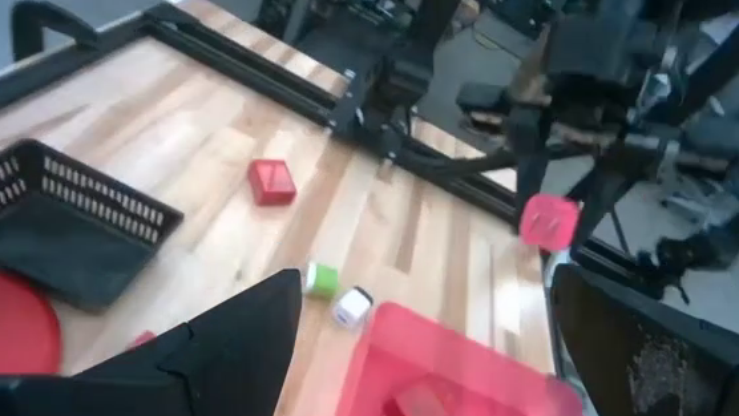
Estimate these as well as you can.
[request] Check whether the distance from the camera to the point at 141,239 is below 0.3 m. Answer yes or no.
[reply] no
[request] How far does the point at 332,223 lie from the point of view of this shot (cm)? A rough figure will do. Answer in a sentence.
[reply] The point at 332,223 lies at roughly 58 cm from the camera.
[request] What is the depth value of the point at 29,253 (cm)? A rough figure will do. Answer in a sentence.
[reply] The distance from the camera to the point at 29,253 is 39 cm.
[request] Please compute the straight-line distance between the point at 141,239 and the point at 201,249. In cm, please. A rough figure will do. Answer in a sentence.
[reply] The straight-line distance between the point at 141,239 and the point at 201,249 is 6 cm.
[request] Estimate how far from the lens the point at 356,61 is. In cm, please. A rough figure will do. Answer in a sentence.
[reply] The depth of the point at 356,61 is 252 cm.
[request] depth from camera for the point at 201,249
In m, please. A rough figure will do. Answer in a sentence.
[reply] The camera is separated from the point at 201,249 by 0.47 m.
